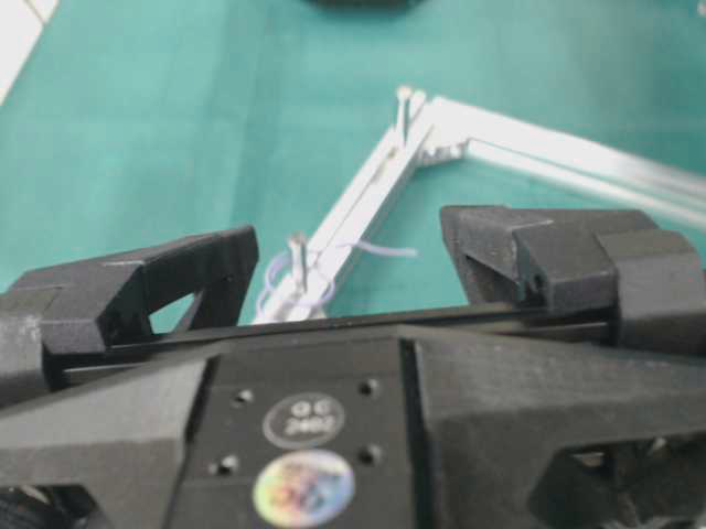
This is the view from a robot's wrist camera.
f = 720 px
For the spot at pixel (27,240) versus the spot at pixel (348,49), closer to the camera is the spot at pixel (27,240).
The scene depth at the spot at pixel (88,118) is 57 cm.
The image puts the spot at pixel (214,197) at a depth of 54 cm.
The spot at pixel (677,141) sits 60 cm from the camera.
From where the picture was taken, the spot at pixel (386,139) is about 56 cm away.
From the viewpoint of this photo, the spot at pixel (415,135) is 56 cm away.
